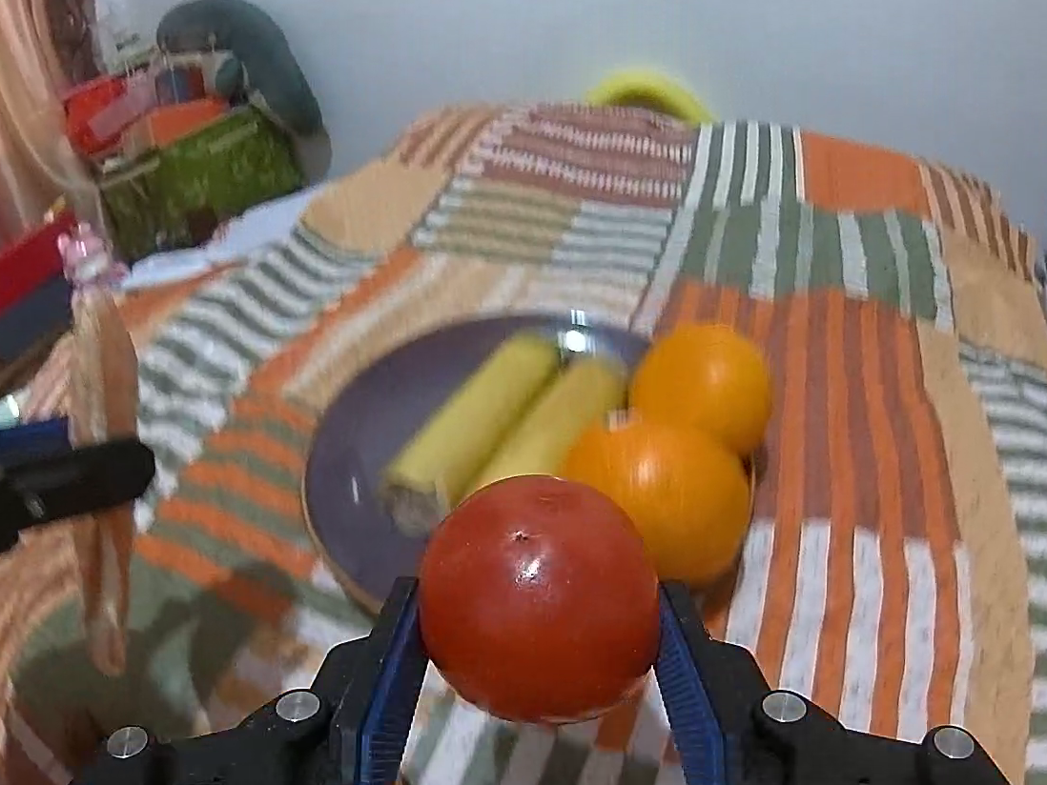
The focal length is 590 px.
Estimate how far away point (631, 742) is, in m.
0.18
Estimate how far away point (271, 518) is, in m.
0.25
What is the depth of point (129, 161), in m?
1.11
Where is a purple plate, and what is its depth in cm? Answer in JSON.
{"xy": [374, 416], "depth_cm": 27.3}
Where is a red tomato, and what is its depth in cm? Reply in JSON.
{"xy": [539, 584], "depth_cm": 9.7}
